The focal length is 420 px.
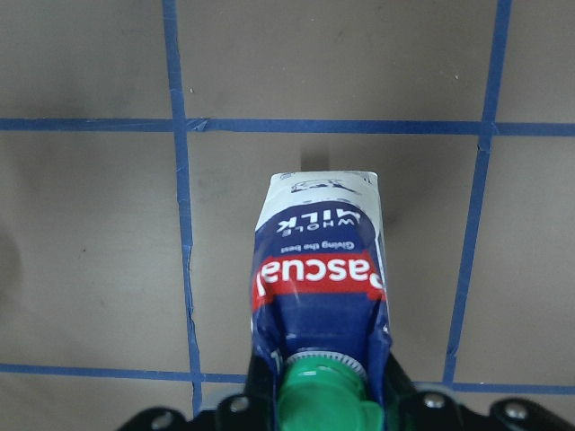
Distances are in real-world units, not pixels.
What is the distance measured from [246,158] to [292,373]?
0.224 metres

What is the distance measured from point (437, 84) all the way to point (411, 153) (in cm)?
5.3

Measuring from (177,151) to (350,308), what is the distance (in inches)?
9.42

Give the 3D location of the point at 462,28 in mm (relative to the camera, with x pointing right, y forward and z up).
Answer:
(123, 296, 133)

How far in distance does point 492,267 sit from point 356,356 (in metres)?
0.261

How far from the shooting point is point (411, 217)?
342 mm

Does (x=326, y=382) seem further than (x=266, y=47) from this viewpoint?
No

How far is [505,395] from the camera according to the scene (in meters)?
0.390

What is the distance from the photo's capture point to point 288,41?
0.305 metres

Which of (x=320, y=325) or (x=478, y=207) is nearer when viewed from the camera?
(x=320, y=325)

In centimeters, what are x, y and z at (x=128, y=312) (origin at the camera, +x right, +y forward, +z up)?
(-14.8, 38.4, -9.0)

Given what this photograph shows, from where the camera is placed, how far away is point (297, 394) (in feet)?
0.427

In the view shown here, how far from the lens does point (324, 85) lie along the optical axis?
0.313 meters

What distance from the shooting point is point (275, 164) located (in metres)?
0.333

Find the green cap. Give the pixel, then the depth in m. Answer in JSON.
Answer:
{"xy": [323, 395], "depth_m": 0.129}

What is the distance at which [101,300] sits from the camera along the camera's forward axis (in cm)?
38.1

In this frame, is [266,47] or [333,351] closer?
[333,351]

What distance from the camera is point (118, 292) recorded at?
14.88 inches
